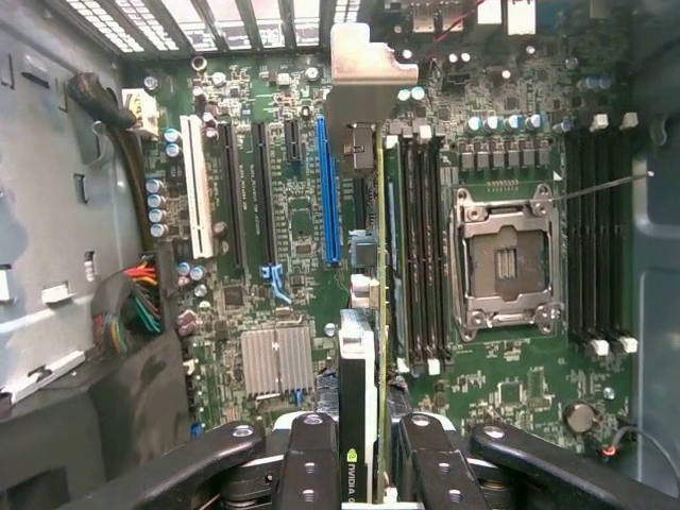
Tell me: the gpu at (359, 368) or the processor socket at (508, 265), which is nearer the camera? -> The gpu
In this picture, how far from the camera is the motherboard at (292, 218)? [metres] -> 0.271 m
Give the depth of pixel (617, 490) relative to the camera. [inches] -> 3.0 in
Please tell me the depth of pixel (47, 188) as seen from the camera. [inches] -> 7.0 in
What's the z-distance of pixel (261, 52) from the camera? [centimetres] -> 25.8 cm
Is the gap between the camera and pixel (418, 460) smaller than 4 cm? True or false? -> False
